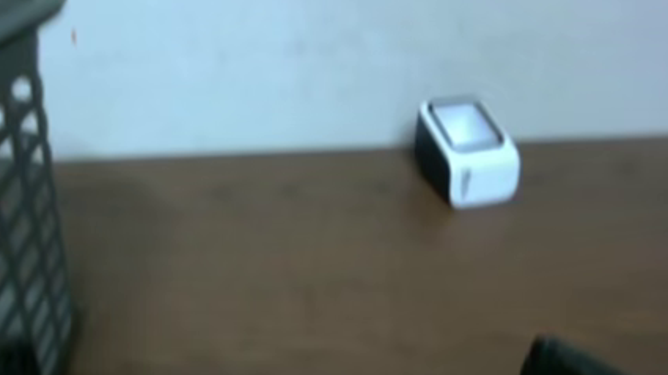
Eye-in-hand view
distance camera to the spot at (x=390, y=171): 649 millimetres
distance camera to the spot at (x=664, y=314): 482 millimetres
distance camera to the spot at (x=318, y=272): 487 millimetres
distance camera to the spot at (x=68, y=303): 367 millimetres
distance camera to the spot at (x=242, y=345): 408 millimetres
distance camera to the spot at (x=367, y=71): 665 millimetres
